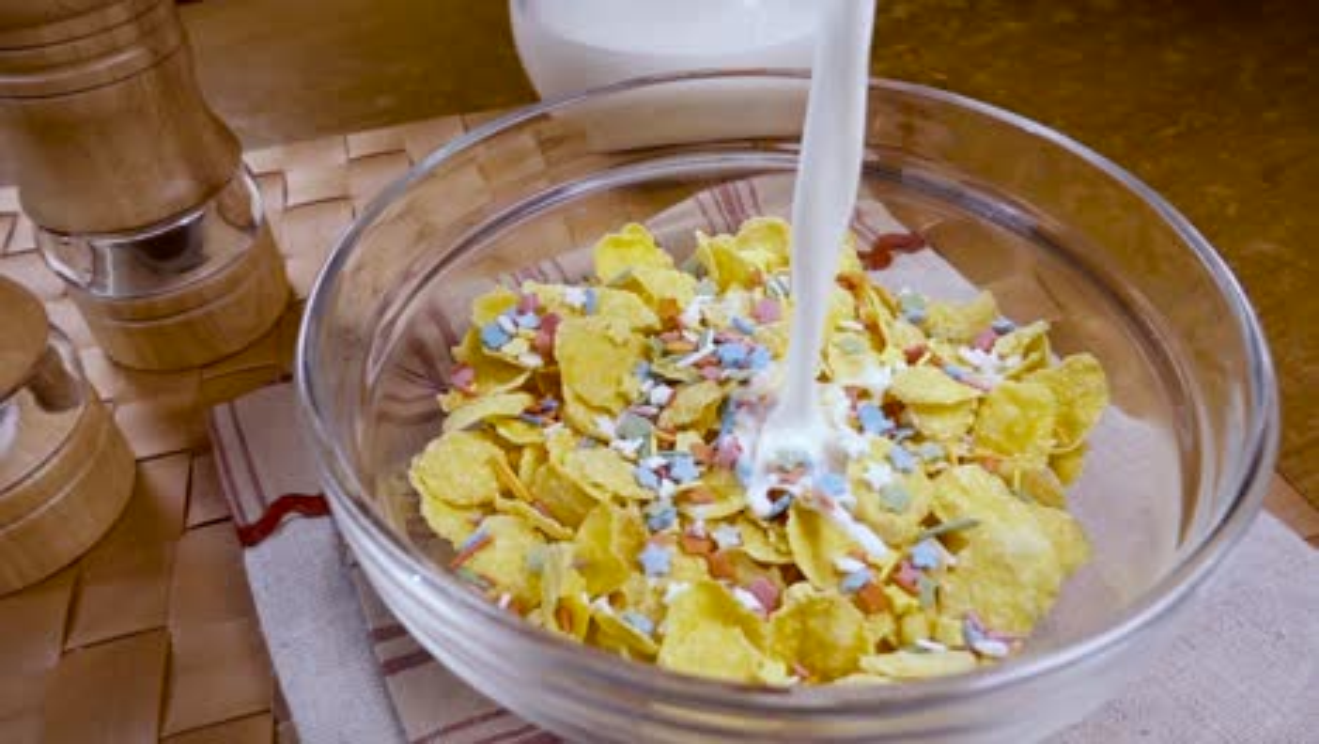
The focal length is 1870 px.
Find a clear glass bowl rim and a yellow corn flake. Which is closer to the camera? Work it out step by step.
Clear glass bowl rim: at (804, 694), depth ≈ 33.8 cm
Yellow corn flake: at (999, 553), depth ≈ 40.1 cm
Compare the depths: 33.8 < 40.1
Closer to the camera: clear glass bowl rim
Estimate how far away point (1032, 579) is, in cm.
39.8
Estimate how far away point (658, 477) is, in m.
0.422
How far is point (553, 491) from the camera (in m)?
0.424
